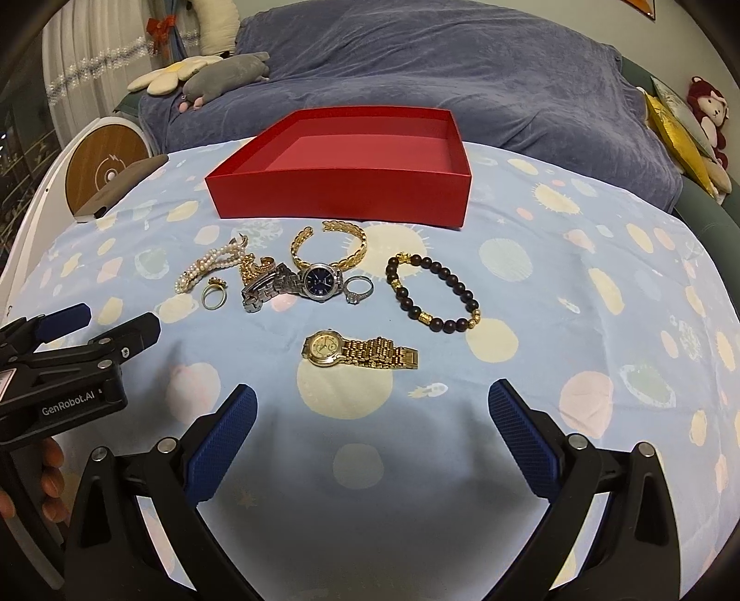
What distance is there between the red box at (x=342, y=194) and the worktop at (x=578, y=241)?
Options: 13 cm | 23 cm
23 cm

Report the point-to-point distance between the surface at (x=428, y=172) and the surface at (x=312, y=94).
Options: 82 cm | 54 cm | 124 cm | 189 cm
82 cm

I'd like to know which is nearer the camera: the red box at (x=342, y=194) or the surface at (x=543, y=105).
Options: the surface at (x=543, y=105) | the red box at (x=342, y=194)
the red box at (x=342, y=194)

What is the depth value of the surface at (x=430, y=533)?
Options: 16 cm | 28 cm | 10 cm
10 cm

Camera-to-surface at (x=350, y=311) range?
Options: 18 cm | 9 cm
18 cm

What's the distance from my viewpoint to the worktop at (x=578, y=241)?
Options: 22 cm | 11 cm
22 cm

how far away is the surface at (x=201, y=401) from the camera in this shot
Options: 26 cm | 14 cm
14 cm

